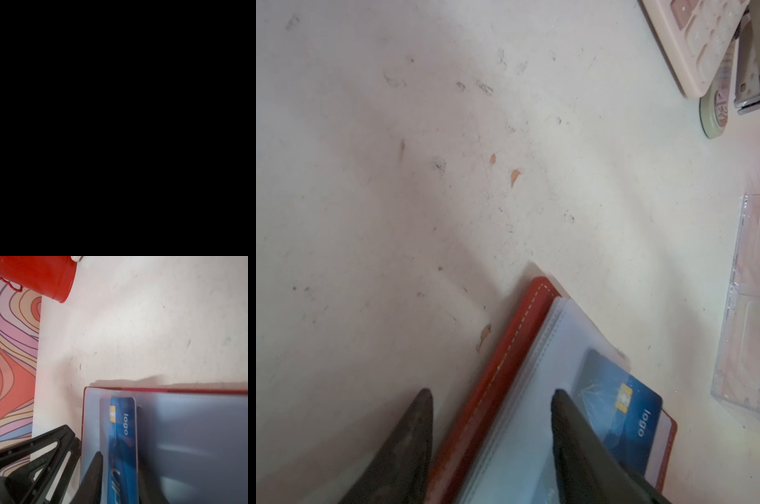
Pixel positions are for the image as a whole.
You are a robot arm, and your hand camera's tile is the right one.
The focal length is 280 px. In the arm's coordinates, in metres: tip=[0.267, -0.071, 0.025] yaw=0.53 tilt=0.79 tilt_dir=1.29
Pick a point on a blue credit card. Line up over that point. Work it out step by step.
Blue credit card: pixel (623, 410)
Where the gripper would land: (470, 393)
Gap right in the image ≈ 0.071 m
Gap up in the image ≈ -0.019 m
Image right, in the arm's axes = (cos(yaw), sin(yaw)) = (cos(0.53), sin(0.53)) = (0.863, 0.506)
Image up, in the arm's axes = (-sin(yaw), cos(yaw)) = (-0.506, 0.863)
Move = gap right * image right + gap up * image up = 0.071 * (0.863, 0.506) + (-0.019) * (-0.506, 0.863) = (0.071, 0.020) m
Target = tip + move = (0.267, -0.071) + (0.071, 0.020) = (0.338, -0.051) m
Length of the move = sqrt(0.071^2 + 0.020^2) = 0.074 m
Lined up before the move (within 0.02 m)? 0.074 >= 0.02, so no
